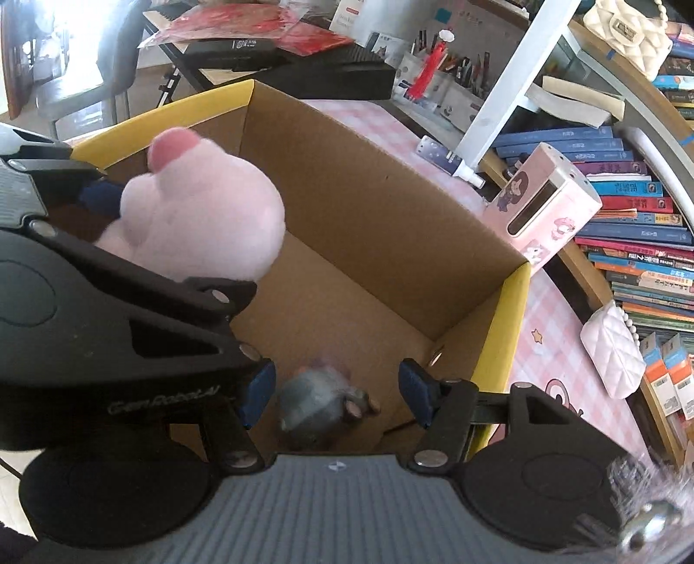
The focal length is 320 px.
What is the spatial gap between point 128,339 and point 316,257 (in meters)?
0.23

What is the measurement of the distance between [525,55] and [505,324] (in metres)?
0.41

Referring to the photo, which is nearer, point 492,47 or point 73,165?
point 73,165

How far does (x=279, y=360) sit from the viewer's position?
0.720 feet

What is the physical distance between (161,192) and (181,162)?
0.045ft

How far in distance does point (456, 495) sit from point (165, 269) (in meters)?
0.12

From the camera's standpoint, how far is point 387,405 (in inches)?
8.79

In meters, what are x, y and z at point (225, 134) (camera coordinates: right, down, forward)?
(-0.084, -0.118, 0.219)

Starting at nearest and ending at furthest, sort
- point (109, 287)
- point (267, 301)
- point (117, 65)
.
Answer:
point (109, 287)
point (267, 301)
point (117, 65)

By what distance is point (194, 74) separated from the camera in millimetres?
427

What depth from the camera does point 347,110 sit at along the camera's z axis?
0.48m

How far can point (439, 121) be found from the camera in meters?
0.57

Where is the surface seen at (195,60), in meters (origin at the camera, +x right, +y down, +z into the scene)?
(-0.233, -0.380, 0.405)

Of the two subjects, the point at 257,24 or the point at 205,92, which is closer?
the point at 205,92

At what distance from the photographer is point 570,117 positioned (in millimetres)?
326

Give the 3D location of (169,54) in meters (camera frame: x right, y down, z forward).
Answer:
(-0.360, -0.509, 0.497)

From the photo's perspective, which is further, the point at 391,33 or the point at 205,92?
the point at 391,33

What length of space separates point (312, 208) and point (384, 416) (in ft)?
0.54

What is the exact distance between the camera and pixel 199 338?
74 mm

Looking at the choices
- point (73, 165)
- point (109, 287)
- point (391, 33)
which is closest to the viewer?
point (109, 287)

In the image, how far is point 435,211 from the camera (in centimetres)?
19.3

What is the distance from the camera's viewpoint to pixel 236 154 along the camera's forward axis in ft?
0.81

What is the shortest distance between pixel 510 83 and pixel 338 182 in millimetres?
352
